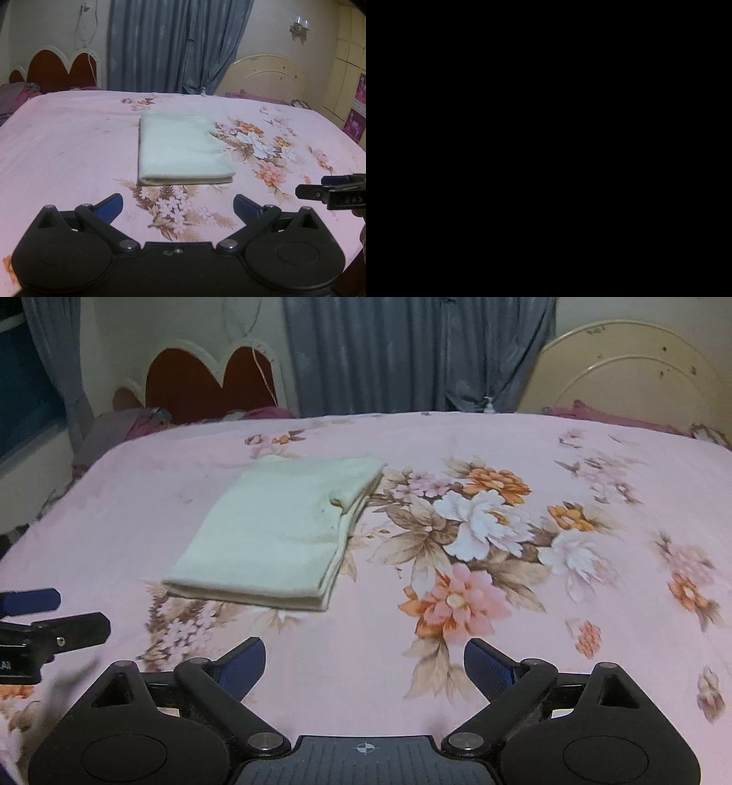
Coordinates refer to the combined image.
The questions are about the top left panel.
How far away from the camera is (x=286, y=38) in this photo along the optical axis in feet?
4.634

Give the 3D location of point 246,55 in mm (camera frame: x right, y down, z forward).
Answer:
(735, -1110, 1542)

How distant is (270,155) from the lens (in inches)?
16.07

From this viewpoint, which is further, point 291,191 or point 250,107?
point 250,107

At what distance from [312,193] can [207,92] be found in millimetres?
1725

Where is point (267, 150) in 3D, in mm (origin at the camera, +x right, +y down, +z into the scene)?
(243, -14, 430)

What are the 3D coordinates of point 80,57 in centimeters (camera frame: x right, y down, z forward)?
(-101.0, -98.6, 128.9)

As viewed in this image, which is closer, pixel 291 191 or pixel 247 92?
pixel 291 191

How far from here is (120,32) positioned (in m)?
1.228

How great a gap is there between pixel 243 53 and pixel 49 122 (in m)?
1.873

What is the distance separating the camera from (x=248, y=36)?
1416 mm

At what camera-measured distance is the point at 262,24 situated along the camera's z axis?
1.321 meters

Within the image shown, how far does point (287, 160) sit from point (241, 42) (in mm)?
1668

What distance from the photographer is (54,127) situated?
382 mm

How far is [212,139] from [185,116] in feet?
0.423

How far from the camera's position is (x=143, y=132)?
1.212ft

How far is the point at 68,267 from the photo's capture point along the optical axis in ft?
0.133

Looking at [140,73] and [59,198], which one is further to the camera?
[140,73]

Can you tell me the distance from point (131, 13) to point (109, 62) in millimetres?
545

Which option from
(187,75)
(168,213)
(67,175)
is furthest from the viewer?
(187,75)

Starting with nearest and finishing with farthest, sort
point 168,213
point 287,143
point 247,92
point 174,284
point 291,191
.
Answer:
1. point 174,284
2. point 168,213
3. point 291,191
4. point 287,143
5. point 247,92

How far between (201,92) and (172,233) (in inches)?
64.47

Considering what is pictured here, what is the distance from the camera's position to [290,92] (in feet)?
5.972
